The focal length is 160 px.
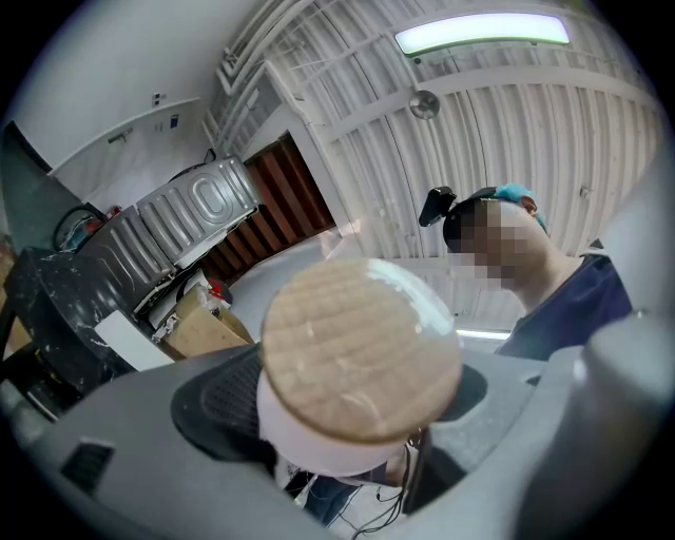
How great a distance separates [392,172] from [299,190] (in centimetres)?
111.3

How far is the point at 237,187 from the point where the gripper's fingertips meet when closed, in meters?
1.379

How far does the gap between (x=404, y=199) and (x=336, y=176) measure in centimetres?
73.1

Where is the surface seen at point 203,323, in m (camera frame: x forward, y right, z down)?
(0.681, -0.723, 0.300)

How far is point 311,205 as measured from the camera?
1.909 m

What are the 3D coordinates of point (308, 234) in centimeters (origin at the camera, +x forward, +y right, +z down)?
(212.5, -39.7, -45.1)

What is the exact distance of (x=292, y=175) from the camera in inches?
67.53

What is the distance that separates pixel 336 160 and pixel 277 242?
137.2cm

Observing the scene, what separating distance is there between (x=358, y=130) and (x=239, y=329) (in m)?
2.144

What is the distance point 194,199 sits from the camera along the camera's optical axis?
0.805 metres

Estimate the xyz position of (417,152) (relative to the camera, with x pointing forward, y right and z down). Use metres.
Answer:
(1.137, 0.699, -1.017)

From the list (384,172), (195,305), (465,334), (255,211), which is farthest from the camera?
(465,334)

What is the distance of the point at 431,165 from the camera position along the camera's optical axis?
1138 millimetres

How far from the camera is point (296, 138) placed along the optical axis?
1.337 meters

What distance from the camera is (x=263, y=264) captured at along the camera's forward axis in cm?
237.7

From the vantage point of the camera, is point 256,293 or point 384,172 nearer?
point 384,172

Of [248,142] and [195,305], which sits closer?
[195,305]

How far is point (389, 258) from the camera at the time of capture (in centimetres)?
214.2

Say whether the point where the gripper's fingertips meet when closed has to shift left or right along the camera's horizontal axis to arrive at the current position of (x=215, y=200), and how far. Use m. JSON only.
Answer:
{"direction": "left", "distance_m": 0.873}

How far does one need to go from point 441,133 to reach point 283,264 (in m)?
2.284

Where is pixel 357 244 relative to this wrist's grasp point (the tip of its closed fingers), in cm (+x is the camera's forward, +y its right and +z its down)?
(183.1, 23.1, -34.5)

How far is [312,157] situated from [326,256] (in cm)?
106.9

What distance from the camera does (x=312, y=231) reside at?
7.065 feet

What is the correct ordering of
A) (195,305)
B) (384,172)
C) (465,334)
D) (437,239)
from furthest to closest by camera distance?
(465,334) → (437,239) → (384,172) → (195,305)

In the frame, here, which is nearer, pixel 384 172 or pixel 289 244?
pixel 384 172

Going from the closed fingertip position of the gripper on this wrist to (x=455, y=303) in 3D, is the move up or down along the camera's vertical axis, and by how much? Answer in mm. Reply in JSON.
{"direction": "down", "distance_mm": 460}

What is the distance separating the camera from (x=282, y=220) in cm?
204.1
